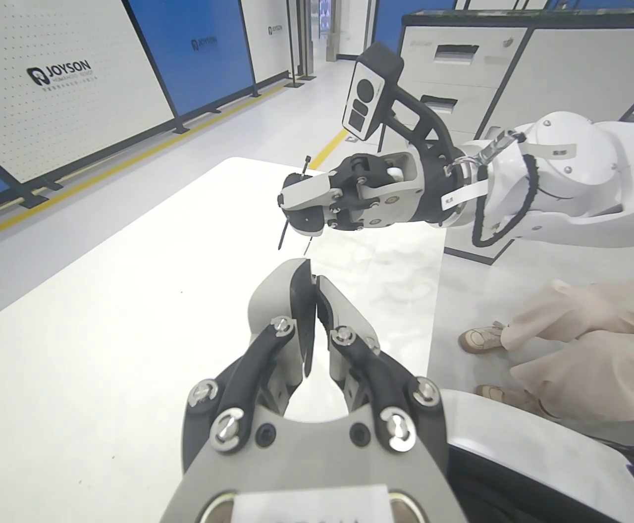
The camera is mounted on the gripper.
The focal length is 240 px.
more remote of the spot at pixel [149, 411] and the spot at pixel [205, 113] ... The spot at pixel [205, 113]
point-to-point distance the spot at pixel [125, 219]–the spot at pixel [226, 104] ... 1.79 m
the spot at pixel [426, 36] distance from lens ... 0.67 m
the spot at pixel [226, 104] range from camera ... 2.33 m
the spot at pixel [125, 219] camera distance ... 1.33 m
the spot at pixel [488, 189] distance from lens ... 0.20 m
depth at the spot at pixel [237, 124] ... 2.06 m
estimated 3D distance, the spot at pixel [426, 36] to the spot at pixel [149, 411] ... 1.13 m
